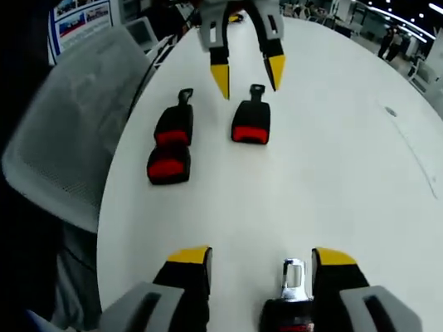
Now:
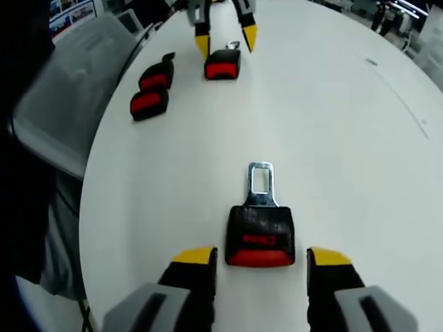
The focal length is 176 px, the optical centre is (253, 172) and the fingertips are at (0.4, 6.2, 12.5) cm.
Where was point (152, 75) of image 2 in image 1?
[169, 127]
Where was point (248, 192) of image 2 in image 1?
[281, 285]
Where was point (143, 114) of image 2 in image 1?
[162, 181]
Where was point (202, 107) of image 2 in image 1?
[227, 177]
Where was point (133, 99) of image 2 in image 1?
[150, 160]
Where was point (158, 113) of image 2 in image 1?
[179, 181]
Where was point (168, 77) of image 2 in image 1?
[188, 131]
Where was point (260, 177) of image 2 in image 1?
[292, 272]
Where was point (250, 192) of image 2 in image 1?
[284, 288]
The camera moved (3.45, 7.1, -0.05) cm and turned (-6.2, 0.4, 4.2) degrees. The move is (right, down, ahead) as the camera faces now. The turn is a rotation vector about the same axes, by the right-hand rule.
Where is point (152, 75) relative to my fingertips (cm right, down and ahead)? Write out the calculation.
Match in image 1: (169, 127)
Lens distortion: too large to triangulate
Estimated depth ≈ 19.2 cm
Right of the camera ≈ -14.6 cm
Down from the camera ≈ -13.9 cm
From the fingertips = (right, down, depth) − fingertips = (-14.6, -13.9, 19.2) − (0.4, 6.2, 12.5) = (-15.0, -20.1, 6.7) cm
Would closing now pinch that exact spot? no
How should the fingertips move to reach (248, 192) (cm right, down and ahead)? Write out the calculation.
Match in image 1: (281, 285)
Lens distortion: too large to triangulate
Estimated depth ≈ 15.1 cm
Right of the camera = (x − centre x) × depth / focal length = (248 − 253) × 15.1 / 176 = -0.4 cm
Down from the camera = (y − centre y) × depth / focal length = (192 − 172) × 15.1 / 176 = 1.7 cm
From the fingertips = (right, down, depth) − fingertips = (-0.4, 1.7, 15.1) − (0.4, 6.2, 12.5) = (-0.8, -4.5, 2.6) cm
Would closing now pinch that exact spot? no
